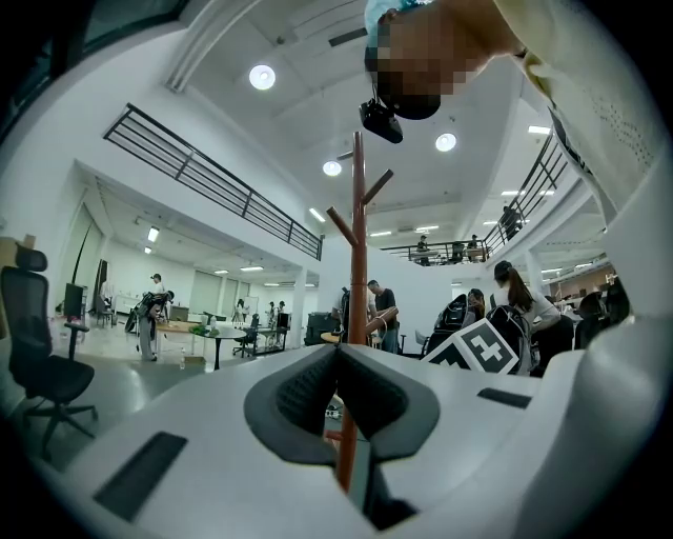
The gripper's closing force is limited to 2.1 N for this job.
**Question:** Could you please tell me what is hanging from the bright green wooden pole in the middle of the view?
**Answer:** The pole in the middle is actually reddish-brown rather than green, and nothing clearly hangs from its pegs.

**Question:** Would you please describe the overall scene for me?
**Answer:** This is a fisheye view of a bright, white, two-level indoor workspace, with dark gripper jaws in the foreground around a wooden pole with pegs. A person leans in from the upper right, and several other people are standing or working in the background. Office chairs, tables and equipment are spread around the room, and a railing runs along the upper level.

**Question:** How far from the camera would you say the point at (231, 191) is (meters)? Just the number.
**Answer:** 3.00

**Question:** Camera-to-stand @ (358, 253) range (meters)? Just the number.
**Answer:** 0.32

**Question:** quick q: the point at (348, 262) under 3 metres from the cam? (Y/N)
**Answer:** N

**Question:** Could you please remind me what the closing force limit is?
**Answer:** It is 2.1 N.

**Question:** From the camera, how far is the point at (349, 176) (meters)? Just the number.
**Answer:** 4.88

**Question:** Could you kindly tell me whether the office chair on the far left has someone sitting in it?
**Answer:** No, the office chair on the far left is empty.

